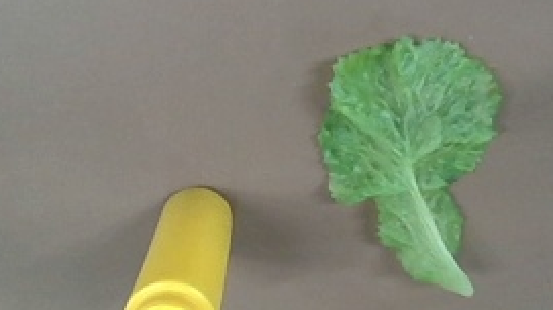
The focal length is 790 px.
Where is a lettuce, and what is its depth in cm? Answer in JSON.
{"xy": [413, 133], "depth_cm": 49.5}
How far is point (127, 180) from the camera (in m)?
0.524
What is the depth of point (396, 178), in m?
0.502
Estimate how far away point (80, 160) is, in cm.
52.0
